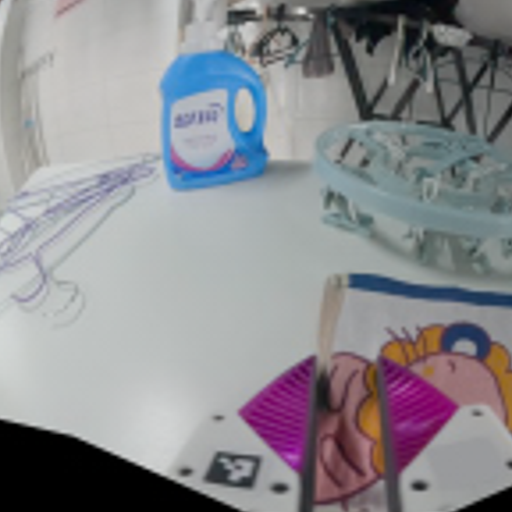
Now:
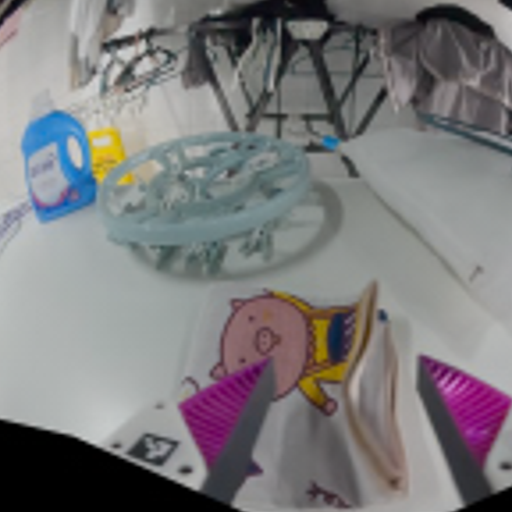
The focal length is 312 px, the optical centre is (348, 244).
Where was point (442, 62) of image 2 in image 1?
out of view
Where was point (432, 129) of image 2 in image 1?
out of view
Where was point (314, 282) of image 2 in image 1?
out of view
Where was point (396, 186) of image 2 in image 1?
out of view
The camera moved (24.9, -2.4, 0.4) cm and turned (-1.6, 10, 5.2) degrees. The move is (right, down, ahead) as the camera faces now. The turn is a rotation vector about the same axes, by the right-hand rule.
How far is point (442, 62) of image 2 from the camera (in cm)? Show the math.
Same point in image 1: out of view, so can't triangulate
Depth: about 82.0 cm
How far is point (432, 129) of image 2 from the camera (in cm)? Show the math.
Same point in image 1: out of view, so can't triangulate
Depth: about 43.9 cm
